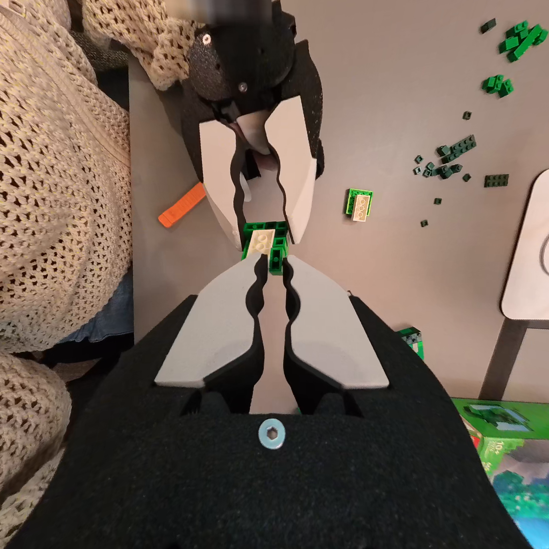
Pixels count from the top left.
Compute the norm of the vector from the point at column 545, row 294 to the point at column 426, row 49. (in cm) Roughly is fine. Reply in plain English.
The real-world distance between the point at column 545, row 294 and the point at column 426, row 49 is approximately 40 centimetres.
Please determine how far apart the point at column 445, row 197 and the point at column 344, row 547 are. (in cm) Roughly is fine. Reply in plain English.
The distance of the point at column 445, row 197 from the point at column 344, row 547 is about 39 centimetres.
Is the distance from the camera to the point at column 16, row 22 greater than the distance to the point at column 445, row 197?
no
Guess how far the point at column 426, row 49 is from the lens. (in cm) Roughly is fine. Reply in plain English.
From the lens, the point at column 426, row 49 is about 28 centimetres away.
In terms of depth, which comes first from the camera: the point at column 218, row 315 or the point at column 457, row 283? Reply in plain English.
Between the point at column 218, row 315 and the point at column 457, row 283, the one closer to the camera is the point at column 218, row 315.
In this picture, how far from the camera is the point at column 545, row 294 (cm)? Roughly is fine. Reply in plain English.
Along the camera's viewing axis, the point at column 545, row 294 is 36 centimetres out.
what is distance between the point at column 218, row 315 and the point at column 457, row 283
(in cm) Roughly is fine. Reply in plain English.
The distance of the point at column 218, row 315 from the point at column 457, row 283 is about 40 centimetres.
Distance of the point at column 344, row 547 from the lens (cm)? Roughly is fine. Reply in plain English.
Relative to the camera, the point at column 344, row 547 sits at a depth of 4 centimetres.
